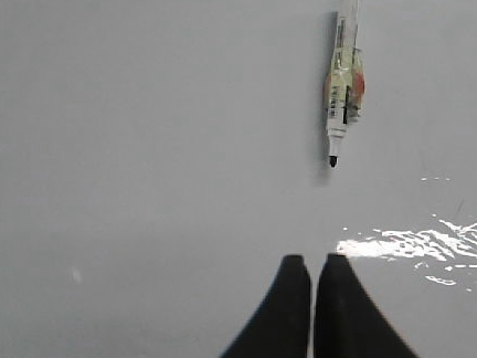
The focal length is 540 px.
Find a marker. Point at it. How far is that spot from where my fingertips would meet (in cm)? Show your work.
Where the fingertips would meet: at (312, 294), depth ≈ 11.6 cm
Marker: at (343, 97), depth ≈ 38.5 cm
Forward = object depth − fingertip depth = 38.5 − 11.6 = 26.9 cm
Right of the fingertips ≈ 2.2 cm
Down from the fingertips ≈ -6.2 cm
Straight-line distance = √(forward² + right² + down²) = √(26.9² + 2.2² + (-6.2)²) = 27.7 cm
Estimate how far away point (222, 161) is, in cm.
39.6
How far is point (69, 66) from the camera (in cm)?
40.7
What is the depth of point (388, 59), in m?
0.418
